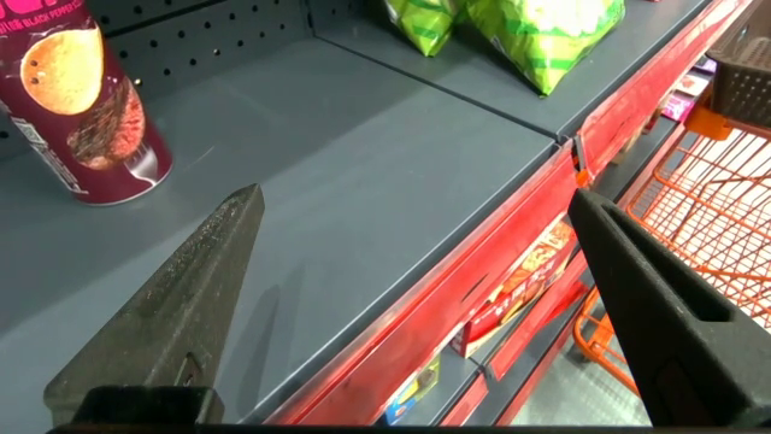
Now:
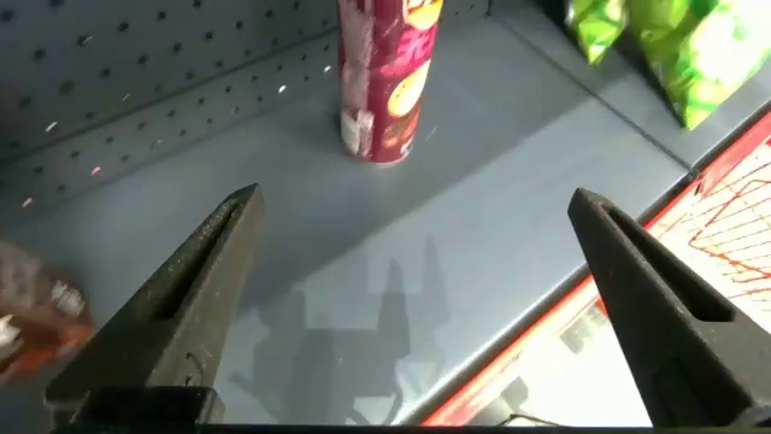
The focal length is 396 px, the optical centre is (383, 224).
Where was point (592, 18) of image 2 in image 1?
[411, 9]
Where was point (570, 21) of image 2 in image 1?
[395, 20]
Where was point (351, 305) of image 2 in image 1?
out of view
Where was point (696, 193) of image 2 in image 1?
[575, 167]
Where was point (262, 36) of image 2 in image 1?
out of view
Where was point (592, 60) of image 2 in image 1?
[427, 53]
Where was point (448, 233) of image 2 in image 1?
hidden
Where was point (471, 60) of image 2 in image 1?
[274, 76]
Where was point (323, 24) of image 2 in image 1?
hidden
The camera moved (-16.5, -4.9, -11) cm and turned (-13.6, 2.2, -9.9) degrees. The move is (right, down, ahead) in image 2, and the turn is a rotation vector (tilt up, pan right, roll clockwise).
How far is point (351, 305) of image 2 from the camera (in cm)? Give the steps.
Match in image 1: out of view, so can't triangulate
Depth: about 27.4 cm
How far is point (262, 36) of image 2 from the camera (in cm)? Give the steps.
Match in image 1: out of view, so can't triangulate
Depth: about 30.1 cm
